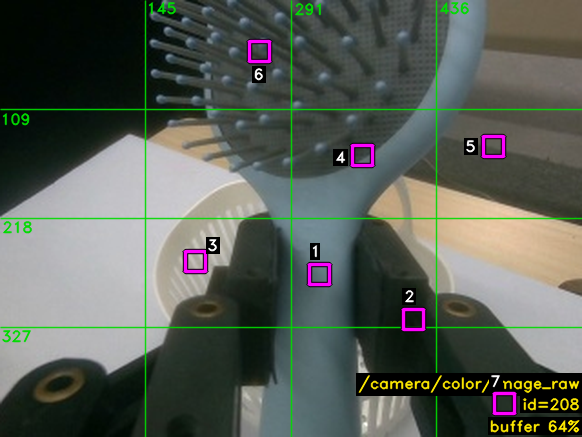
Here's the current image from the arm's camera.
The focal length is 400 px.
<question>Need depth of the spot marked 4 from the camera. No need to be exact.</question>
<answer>87 millimeters.</answer>
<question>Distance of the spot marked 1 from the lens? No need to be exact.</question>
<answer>90 millimeters.</answer>
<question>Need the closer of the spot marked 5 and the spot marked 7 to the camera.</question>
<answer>The spot marked 7.</answer>
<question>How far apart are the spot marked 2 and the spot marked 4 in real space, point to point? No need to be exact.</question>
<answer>36 millimeters.</answer>
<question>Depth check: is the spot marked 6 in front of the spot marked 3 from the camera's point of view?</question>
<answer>Yes.</answer>
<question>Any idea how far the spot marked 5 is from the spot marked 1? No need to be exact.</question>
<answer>1695 millimeters.</answer>
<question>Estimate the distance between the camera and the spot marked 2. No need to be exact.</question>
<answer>76 millimeters.</answer>
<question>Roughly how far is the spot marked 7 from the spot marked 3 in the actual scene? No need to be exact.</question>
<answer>229 millimeters.</answer>
